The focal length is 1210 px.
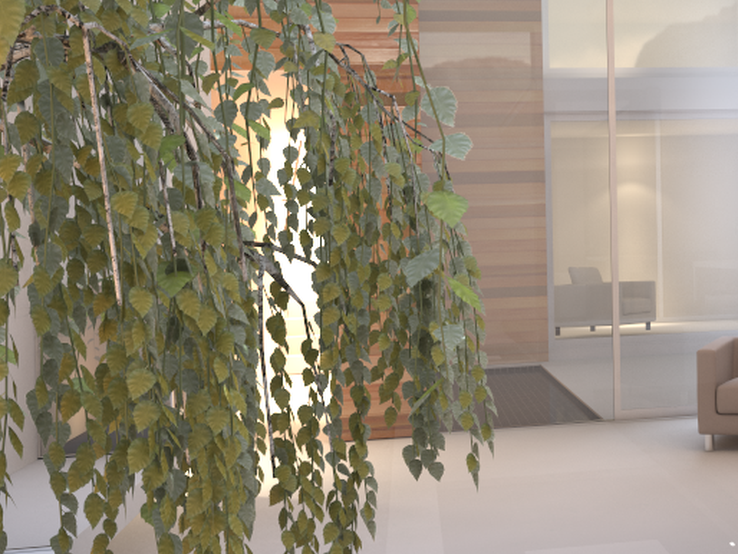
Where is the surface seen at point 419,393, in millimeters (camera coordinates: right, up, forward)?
(61, -129, 1354)

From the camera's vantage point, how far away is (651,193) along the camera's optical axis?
3.36m

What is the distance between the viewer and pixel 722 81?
335 centimetres

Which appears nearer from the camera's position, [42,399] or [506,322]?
[42,399]

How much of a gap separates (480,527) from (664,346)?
2.35 ft

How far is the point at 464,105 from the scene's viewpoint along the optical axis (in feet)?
11.1

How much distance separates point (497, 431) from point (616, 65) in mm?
1079

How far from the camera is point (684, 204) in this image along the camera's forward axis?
3.36 meters

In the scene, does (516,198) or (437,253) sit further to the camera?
(516,198)

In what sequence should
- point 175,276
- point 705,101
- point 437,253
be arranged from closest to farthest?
point 437,253
point 175,276
point 705,101

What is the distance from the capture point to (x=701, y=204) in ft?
11.0

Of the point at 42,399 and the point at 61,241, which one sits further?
the point at 61,241

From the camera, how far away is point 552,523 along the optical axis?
3389mm

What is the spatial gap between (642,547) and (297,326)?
1.16 m

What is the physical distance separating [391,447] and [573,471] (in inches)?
20.2

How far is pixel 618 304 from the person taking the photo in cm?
337

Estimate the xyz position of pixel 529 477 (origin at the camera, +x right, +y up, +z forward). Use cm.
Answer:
(46, -56, 339)

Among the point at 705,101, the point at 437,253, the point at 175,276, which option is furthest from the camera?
the point at 705,101

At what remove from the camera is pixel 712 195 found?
3354 millimetres

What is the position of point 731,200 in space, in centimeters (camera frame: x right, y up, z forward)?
(103, 22, 335)

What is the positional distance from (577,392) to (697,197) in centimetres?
65

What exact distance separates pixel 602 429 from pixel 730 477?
16.0 inches

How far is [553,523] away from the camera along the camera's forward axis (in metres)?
3.39
